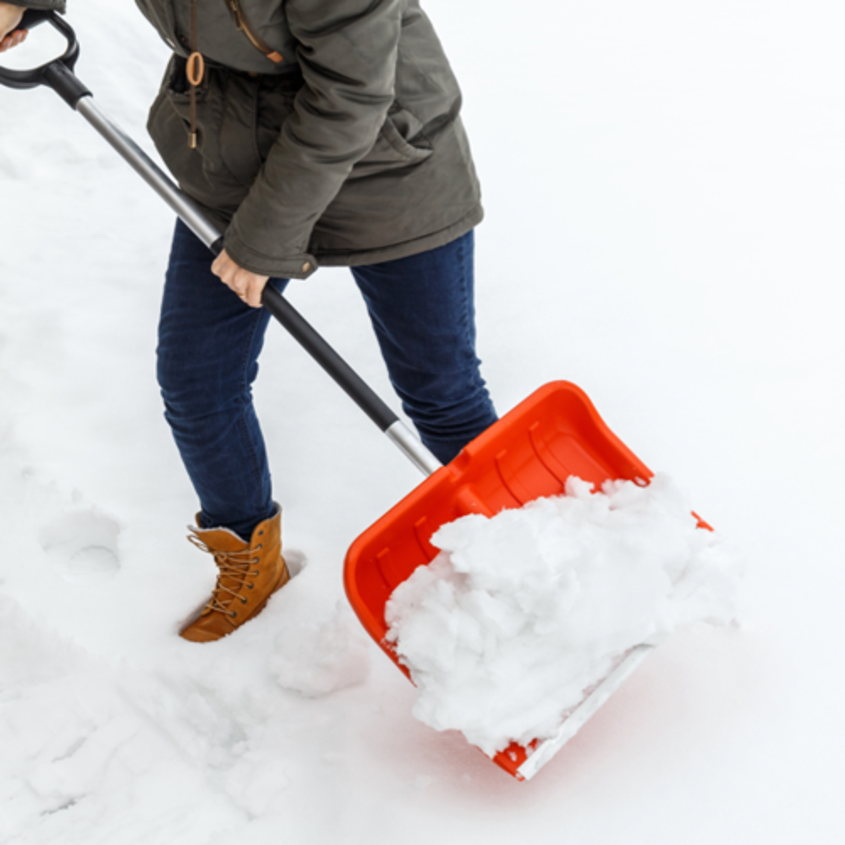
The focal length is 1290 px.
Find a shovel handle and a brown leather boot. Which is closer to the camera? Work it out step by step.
Shovel handle: at (210, 234), depth ≈ 177.5 cm
Brown leather boot: at (239, 577), depth ≈ 203.4 cm
Compare the depths: 177.5 < 203.4
Answer: shovel handle
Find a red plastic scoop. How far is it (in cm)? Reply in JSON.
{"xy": [487, 490], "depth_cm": 184.6}
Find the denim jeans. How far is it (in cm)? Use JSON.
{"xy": [232, 364], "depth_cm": 188.3}
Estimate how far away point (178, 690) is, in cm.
196.1
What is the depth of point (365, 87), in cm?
151.1
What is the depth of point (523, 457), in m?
1.88
